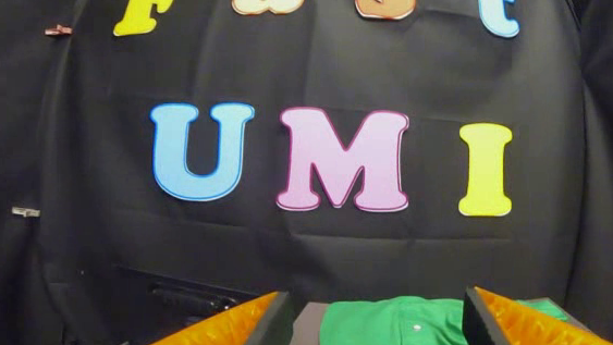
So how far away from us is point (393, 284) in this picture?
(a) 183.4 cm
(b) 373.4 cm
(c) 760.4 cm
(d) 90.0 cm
(d)
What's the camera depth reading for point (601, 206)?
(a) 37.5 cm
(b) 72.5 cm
(b)
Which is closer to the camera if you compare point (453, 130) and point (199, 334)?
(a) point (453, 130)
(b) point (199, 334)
(b)
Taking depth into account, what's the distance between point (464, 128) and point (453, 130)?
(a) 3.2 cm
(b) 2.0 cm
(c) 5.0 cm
(a)
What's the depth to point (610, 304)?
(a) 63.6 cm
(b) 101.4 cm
(a)
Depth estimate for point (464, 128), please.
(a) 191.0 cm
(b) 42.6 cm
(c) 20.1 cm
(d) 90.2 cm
(d)
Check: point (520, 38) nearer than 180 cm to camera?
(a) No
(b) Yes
(b)
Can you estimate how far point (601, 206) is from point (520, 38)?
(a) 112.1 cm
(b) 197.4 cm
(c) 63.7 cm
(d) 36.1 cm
(c)
